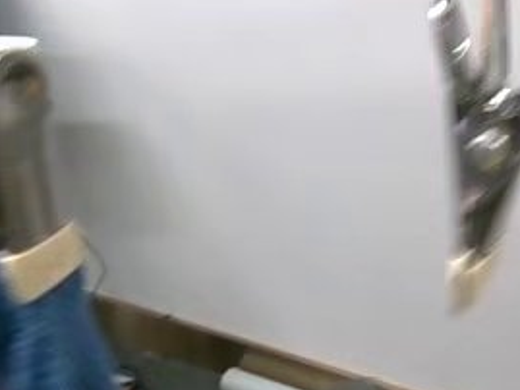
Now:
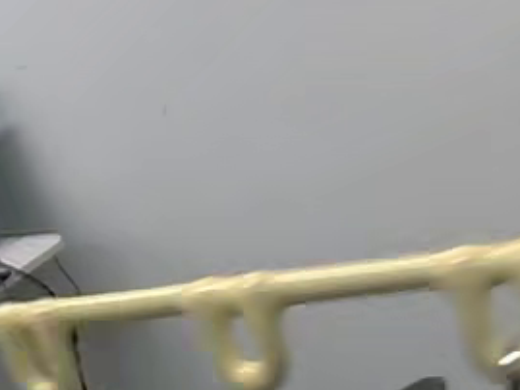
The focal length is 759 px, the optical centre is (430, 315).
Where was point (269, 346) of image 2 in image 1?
moved
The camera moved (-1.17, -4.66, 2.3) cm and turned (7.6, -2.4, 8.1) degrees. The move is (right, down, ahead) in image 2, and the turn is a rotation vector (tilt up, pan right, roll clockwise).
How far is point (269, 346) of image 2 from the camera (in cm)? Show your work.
In image 1: it moved, so can't triangulate
Depth by eye ~ 12.3 cm
